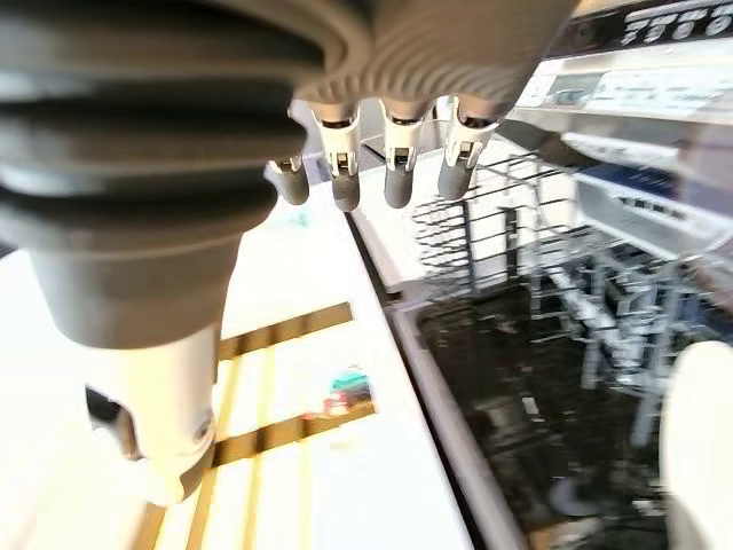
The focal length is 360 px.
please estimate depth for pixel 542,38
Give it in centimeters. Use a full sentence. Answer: The camera depth at pixel 542,38 is 6.9cm.
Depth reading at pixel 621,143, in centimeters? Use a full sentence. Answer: The distance from the camera to pixel 621,143 is 26.7cm.
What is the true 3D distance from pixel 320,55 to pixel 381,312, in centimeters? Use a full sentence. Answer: Measured point to point, pixel 320,55 and pixel 381,312 are 53.1cm apart.
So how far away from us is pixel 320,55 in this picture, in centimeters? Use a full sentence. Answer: The camera depth at pixel 320,55 is 6.0cm.
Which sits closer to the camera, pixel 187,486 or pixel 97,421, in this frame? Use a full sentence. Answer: From the camera's viewpoint, the closer of pixel 187,486 and pixel 97,421 is pixel 97,421.
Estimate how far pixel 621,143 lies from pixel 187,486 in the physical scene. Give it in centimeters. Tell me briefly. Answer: Straight-line distance, pixel 187,486 to pixel 621,143: 34.2cm.
